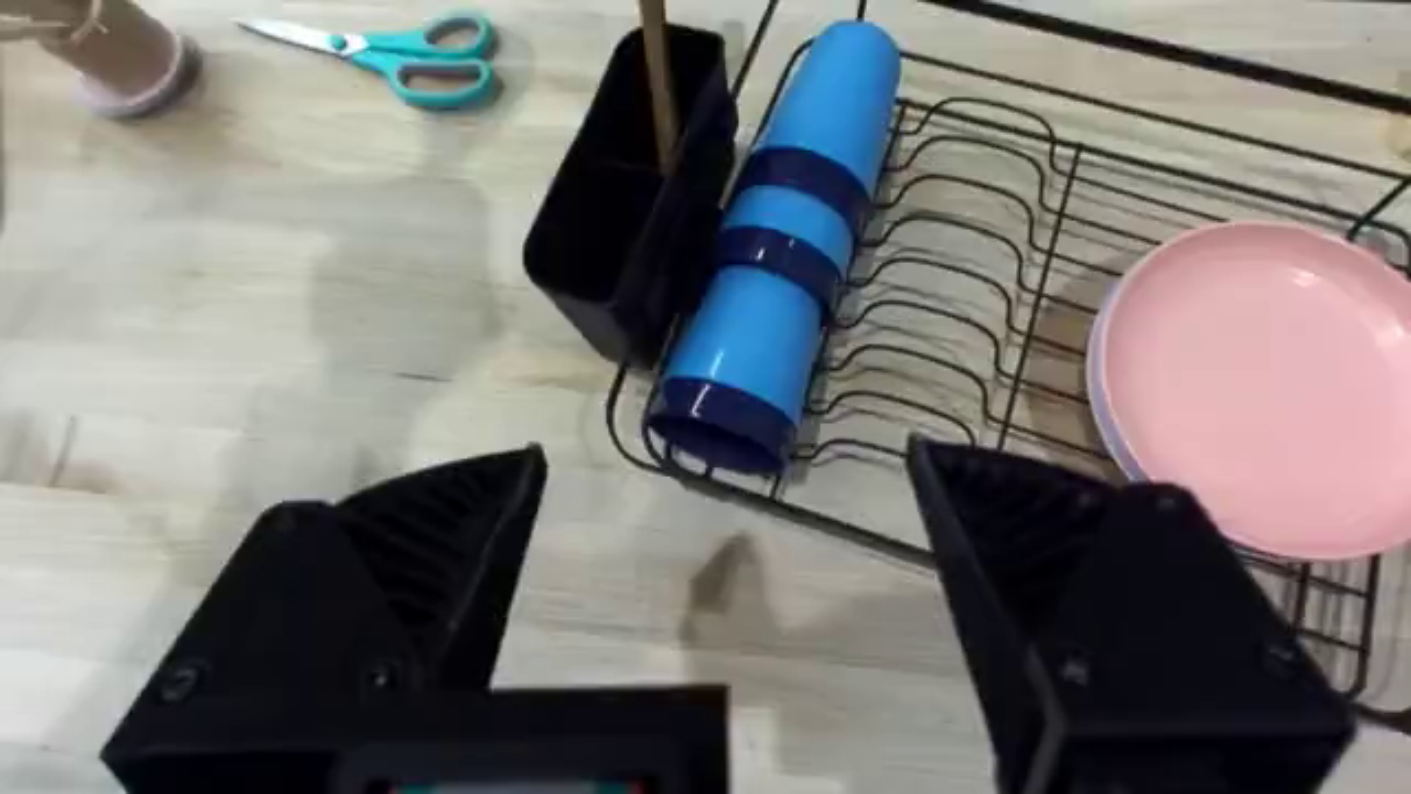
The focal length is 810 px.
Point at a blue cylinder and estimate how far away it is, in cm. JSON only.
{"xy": [785, 243], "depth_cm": 40.7}
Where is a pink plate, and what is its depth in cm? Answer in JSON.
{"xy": [1257, 387], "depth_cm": 42.9}
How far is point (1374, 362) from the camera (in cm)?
42.4
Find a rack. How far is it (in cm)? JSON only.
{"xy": [995, 210], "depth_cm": 50.5}
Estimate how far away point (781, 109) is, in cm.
45.2
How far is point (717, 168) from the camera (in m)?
0.439
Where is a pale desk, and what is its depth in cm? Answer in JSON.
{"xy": [289, 287], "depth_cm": 52.4}
